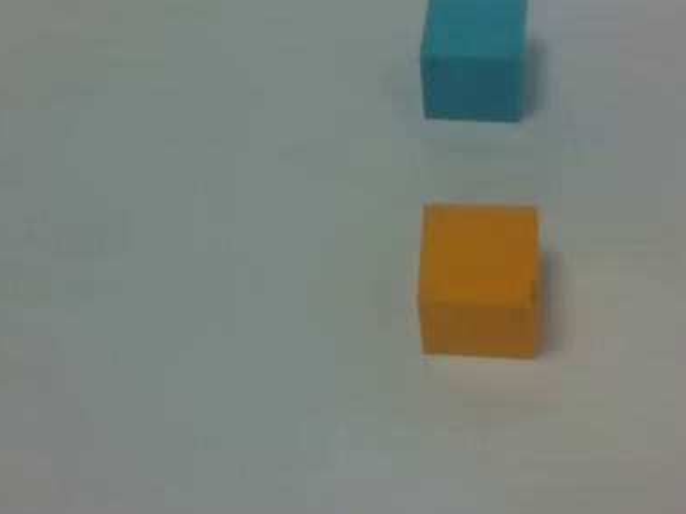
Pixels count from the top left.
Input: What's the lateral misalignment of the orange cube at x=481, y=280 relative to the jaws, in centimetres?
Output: Right 6cm.
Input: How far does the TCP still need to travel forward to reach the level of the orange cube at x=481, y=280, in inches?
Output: 9in.
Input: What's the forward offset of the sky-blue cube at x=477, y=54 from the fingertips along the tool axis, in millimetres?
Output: 299mm.
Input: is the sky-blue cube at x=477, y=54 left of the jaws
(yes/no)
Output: No.
